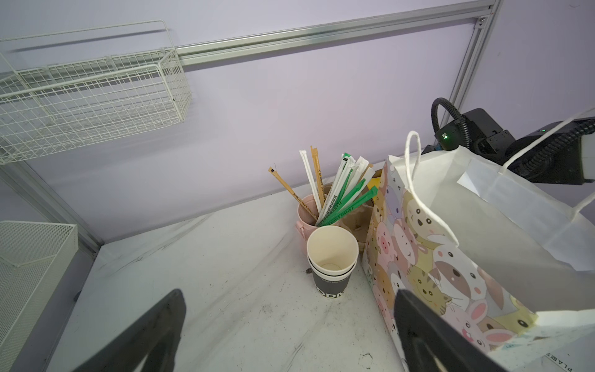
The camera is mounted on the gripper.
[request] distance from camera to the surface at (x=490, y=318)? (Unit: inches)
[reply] approximately 6.7 inches
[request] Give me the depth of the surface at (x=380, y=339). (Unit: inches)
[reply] approximately 14.4 inches
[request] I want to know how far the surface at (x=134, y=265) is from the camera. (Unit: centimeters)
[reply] approximately 52.5 centimeters
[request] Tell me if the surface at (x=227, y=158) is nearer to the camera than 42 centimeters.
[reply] no
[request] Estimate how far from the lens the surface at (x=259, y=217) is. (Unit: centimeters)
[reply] approximately 60.2 centimeters
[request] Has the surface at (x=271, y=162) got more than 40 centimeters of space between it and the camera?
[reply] yes
